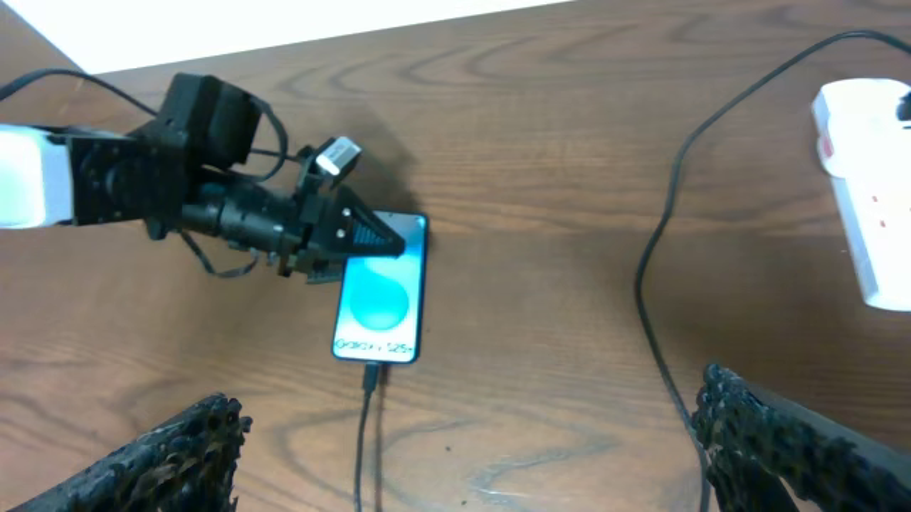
(1) Is the target, the phone, left or right of where the fingers are?
a: left
b: right
Solution: a
(2) Is the white adapter at (864, 135) on the gripper's right or left side?
a: left
b: right
Solution: b
(3) What's the remaining forward stroke to the phone?
a: 81.1 cm
b: 50.7 cm
c: 31.7 cm
d: 129.7 cm
Solution: c
